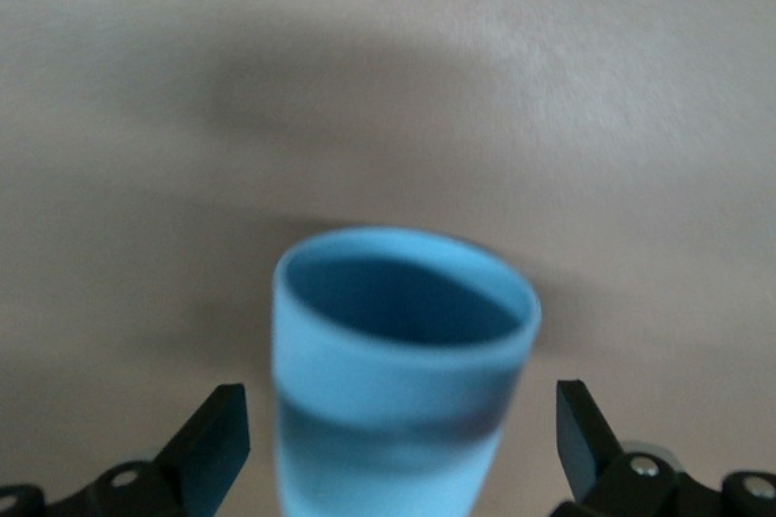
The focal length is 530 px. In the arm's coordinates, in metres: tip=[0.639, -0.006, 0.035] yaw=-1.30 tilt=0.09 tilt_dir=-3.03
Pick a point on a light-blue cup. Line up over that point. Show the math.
Light-blue cup: at (404, 327)
Spot straight below the gripper: (402, 391)
Offset right in the image ≈ 0.000 m
Offset up in the image ≈ 0.009 m
Image right, in the arm's axes = (cos(yaw), sin(yaw)) = (cos(-1.30), sin(-1.30)) = (0.267, -0.964)
Image up, in the arm's axes = (-sin(yaw), cos(yaw)) = (0.964, 0.267)
Move = offset right × image right + offset up × image up = 0.000 × (0.267, -0.964) + 0.009 × (0.964, 0.267) = (0.009, 0.002) m
Goal = tip + move = (0.639, -0.006) + (0.009, 0.002) = (0.648, -0.004) m
Distance to move = √(0.009² + 0.002²) = 0.009 m
Already lined up (within 0.02 m)? 0.009 < 0.02, so yes
